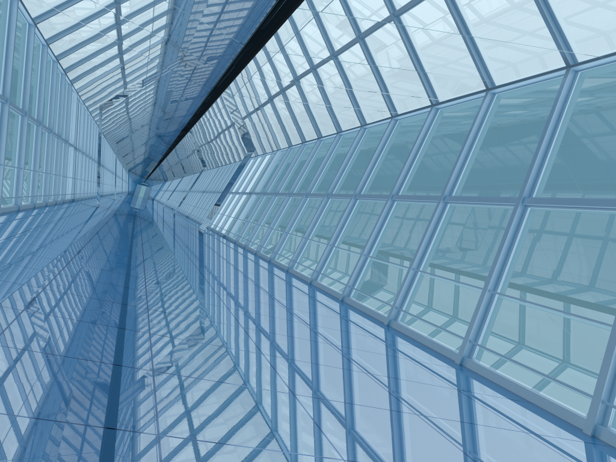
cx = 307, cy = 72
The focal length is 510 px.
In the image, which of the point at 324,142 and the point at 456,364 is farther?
the point at 324,142

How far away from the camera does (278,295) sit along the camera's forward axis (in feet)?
28.1

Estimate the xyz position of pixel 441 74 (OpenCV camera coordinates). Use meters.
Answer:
(2.31, 0.03, 8.84)

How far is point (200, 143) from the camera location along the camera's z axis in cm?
2320

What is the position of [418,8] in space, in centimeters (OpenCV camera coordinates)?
(128, -74, 589)

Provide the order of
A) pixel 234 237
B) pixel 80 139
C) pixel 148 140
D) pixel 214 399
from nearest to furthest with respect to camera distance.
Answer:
1. pixel 214 399
2. pixel 80 139
3. pixel 148 140
4. pixel 234 237

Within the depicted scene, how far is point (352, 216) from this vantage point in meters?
32.0

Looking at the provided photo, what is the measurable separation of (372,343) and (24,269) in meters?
4.17

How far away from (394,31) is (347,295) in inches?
239

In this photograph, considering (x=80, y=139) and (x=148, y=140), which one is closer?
(x=80, y=139)

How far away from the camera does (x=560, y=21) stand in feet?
20.0

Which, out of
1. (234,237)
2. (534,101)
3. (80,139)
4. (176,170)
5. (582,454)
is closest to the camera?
(582,454)

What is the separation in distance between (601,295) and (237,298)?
1935 inches

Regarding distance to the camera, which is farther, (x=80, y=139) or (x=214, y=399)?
(x=80, y=139)

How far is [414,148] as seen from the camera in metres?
11.3

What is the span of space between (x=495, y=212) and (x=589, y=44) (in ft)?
128

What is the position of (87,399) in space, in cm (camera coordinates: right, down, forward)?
(-117, 174, 271)

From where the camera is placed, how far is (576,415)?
4.78 m

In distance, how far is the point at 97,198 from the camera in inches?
897

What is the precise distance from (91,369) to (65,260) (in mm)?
4171

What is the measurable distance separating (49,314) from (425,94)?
7975 millimetres

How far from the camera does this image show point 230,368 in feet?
12.7

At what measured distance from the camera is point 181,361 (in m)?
3.75
